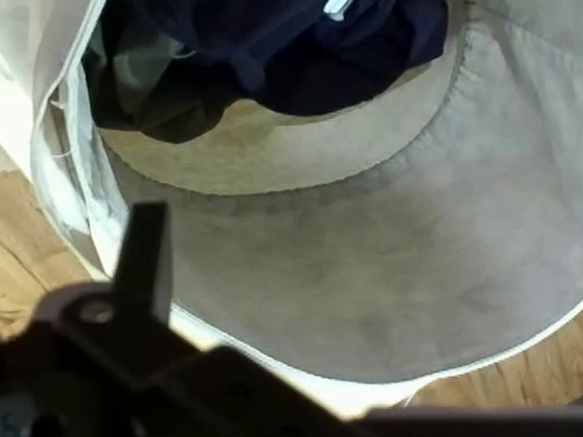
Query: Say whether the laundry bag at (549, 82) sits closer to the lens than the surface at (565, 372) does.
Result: yep
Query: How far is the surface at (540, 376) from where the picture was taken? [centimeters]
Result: 224.1 centimeters
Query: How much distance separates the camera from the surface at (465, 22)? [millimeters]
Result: 608 millimeters
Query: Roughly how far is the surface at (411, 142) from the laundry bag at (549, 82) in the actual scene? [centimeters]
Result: 11.6 centimeters
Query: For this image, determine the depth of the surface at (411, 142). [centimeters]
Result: 64.5 centimeters
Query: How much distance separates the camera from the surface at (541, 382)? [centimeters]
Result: 225.5 centimeters
